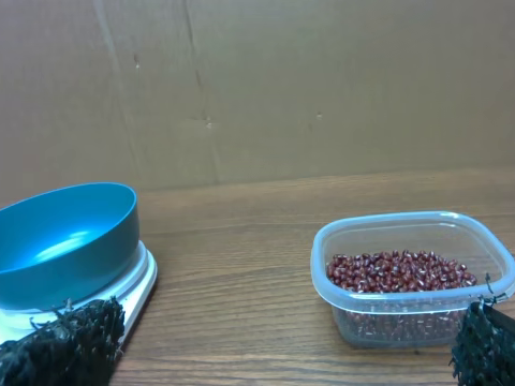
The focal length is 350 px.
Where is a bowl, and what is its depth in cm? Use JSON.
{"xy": [408, 320], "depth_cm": 26.3}
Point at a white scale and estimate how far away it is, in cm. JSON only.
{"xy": [4, 326], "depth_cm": 32.9}
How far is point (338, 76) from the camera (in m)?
0.563
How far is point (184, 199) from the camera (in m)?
0.602
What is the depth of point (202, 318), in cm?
34.7
